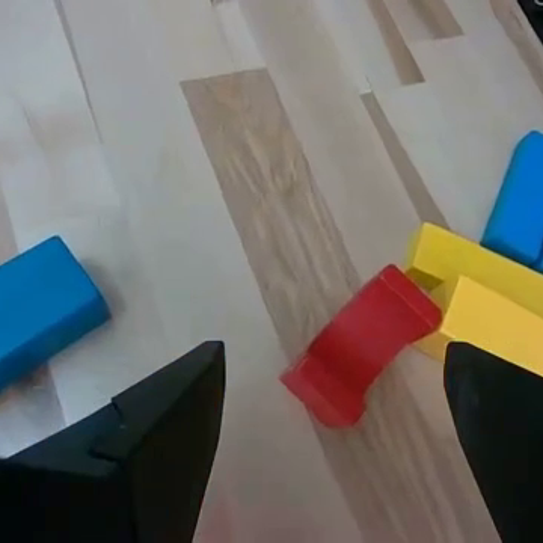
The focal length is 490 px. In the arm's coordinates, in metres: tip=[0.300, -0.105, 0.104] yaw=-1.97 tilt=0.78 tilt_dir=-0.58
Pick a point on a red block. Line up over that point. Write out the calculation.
Red block: at (361, 346)
Going straight down, the gripper lands at: (274, 419)
Error right in the picture ≈ 0.033 m
Error up in the picture ≈ 0.029 m
Picture right, in the arm's axes = (cos(yaw), sin(yaw)) = (cos(-1.97), sin(-1.97)) = (-0.389, -0.921)
Picture up, in the arm's axes = (-sin(yaw), cos(yaw)) = (0.921, -0.389)
Move = error right × picture right + error up × picture up = 0.033 × (-0.389, -0.921) + 0.029 × (0.921, -0.389) = (0.014, -0.042) m
Target = tip + move = (0.300, -0.105) + (0.014, -0.042) = (0.314, -0.147) m
Length of the move = √(0.014² + (-0.042)²) = 0.044 m
Lined up before the move (within 0.02 m)? 0.044 ≥ 0.02, so no
